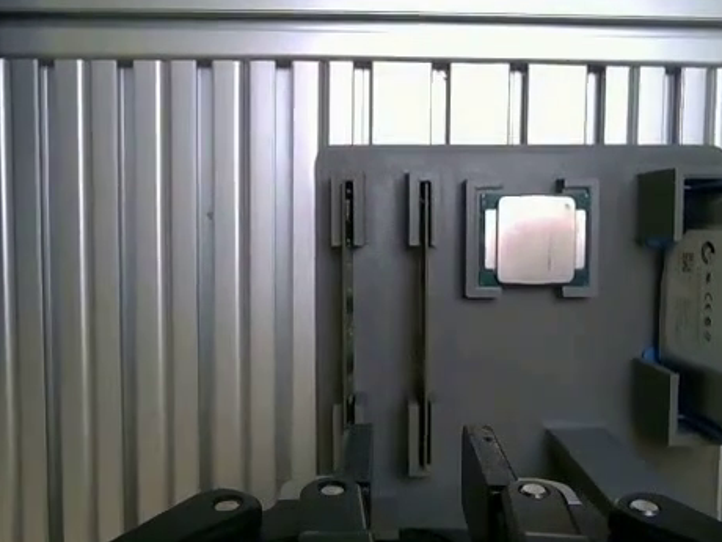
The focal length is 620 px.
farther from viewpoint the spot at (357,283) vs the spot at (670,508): The spot at (357,283)
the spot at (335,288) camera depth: 31.6 centimeters
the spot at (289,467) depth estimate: 32.3 centimeters
